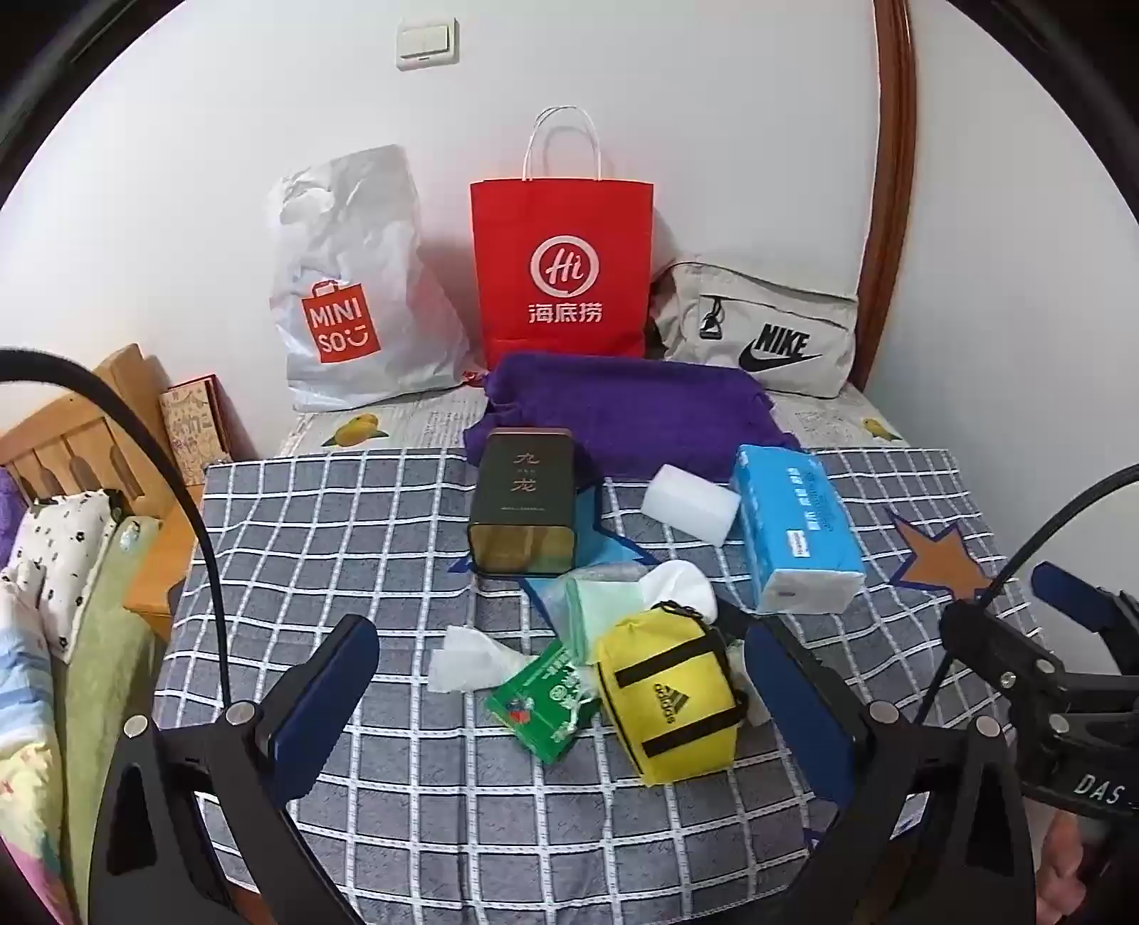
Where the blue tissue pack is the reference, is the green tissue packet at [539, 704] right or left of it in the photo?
left
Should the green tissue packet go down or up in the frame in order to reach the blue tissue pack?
up
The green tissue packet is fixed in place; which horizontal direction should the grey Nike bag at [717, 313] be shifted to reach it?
left
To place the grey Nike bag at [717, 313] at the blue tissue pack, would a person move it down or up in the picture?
down
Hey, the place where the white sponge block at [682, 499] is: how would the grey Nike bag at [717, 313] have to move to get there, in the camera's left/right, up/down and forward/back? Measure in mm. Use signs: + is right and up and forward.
(-115, -259, -182)
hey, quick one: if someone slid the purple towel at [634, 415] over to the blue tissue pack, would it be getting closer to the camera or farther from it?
closer
